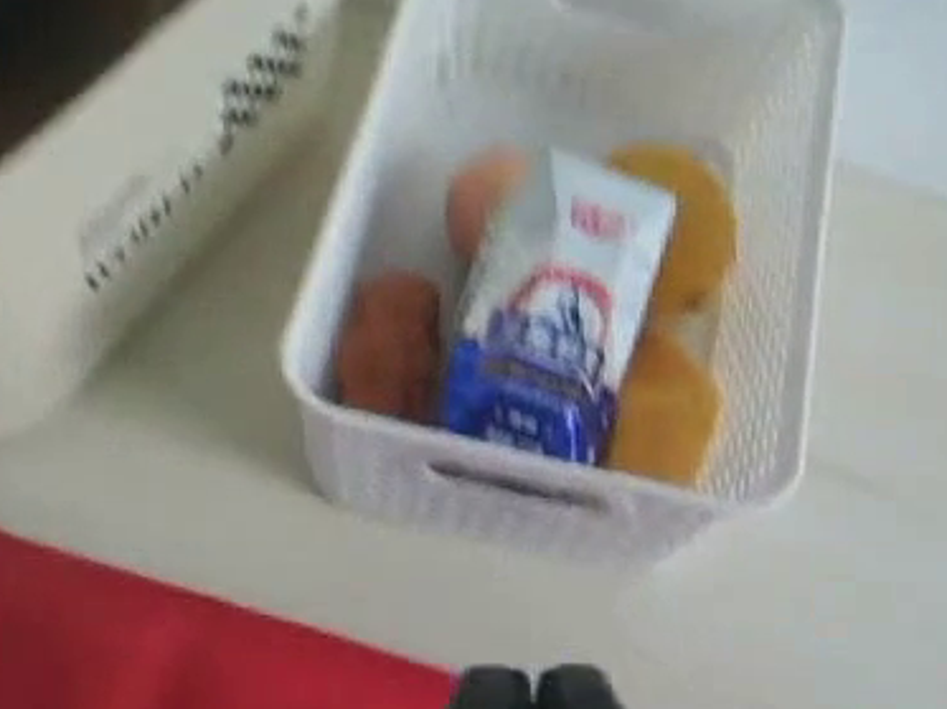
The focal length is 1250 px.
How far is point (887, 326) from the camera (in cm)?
48.0
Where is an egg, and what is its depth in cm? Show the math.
Location: (493, 174)
Opposite edges: (450, 240), (509, 145)
Apparent span = √((509 − 450)² + (240 − 145)²) = 112 px
Actual span ≈ 4.0 cm
Depth = focal length × actual span / apparent span = 1250 × 4.0 / 112 = 44.6 cm
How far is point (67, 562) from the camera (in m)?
0.381
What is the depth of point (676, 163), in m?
0.431
